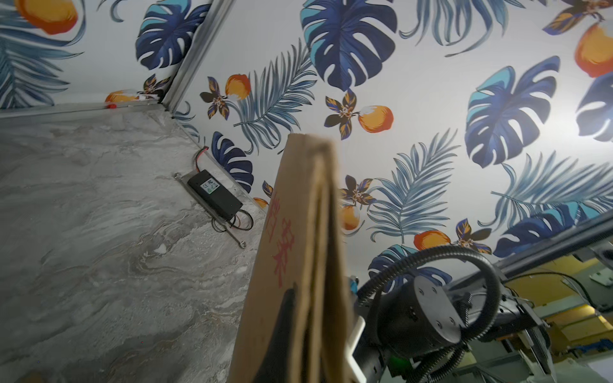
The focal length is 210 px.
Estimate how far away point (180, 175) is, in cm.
54.6
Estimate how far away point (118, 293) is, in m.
0.33
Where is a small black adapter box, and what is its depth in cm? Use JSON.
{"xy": [203, 182], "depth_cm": 55.4}
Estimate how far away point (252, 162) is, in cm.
72.3
